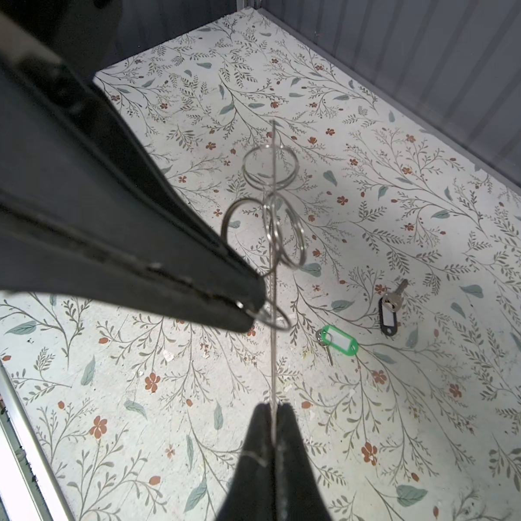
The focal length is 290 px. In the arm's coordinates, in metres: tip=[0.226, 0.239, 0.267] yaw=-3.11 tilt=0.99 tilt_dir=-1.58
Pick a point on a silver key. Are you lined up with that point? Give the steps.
Silver key: pixel (392, 299)
Spot straight below the gripper: (257, 428)
Gap right in the image ≈ 0.178 m
Gap up in the image ≈ 0.138 m
Image right, in the arm's axes = (cos(yaw), sin(yaw)) = (cos(-3.11), sin(-3.11)) = (-1.000, -0.032)
Image up, in the arm's axes = (-sin(yaw), cos(yaw)) = (0.032, -1.000)
Move = gap right × image right + gap up × image up = 0.178 × (-1.000, -0.032) + 0.138 × (0.032, -1.000) = (-0.174, -0.144) m
Target = tip + move = (0.226, 0.239) + (-0.174, -0.144) = (0.052, 0.095) m
Distance to move = √((-0.174)² + (-0.144)²) = 0.226 m
Lined up (within 0.02 m)? 0.226 ≥ 0.02, so no
